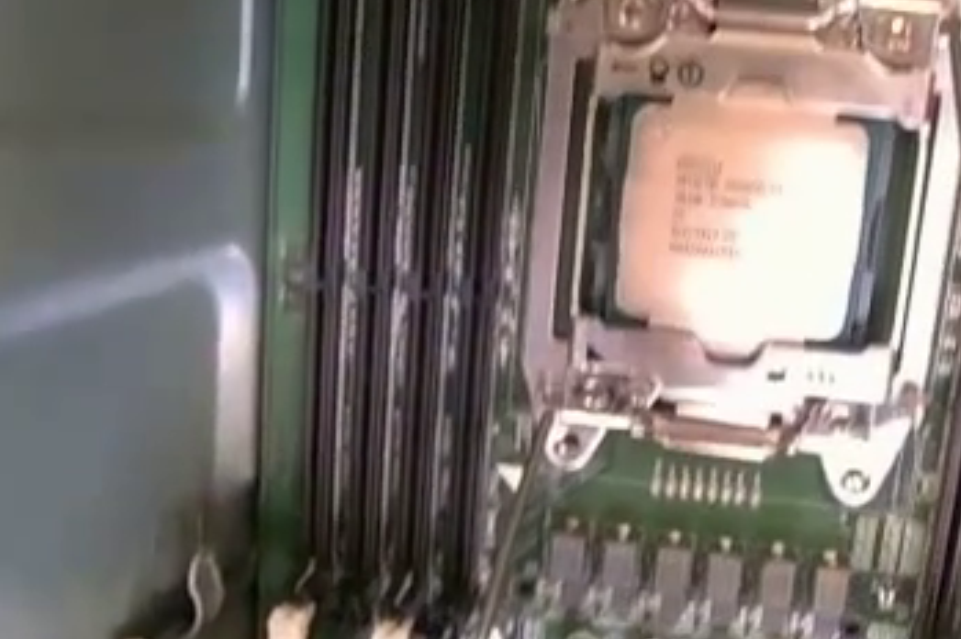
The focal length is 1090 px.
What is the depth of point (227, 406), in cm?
21.4
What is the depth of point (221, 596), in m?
0.211
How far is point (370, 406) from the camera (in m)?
0.212
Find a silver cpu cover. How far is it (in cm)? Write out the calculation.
Pixel: (755, 100)
Edges: (536, 187), (953, 228)
Size in the image = √((953 - 536)² + (228 - 187)²) = 419 px
Real size ≈ 7.6 cm
Distance = focal length × real size / size in the image = 1090 × 7.6 / 419 = 19.8 cm
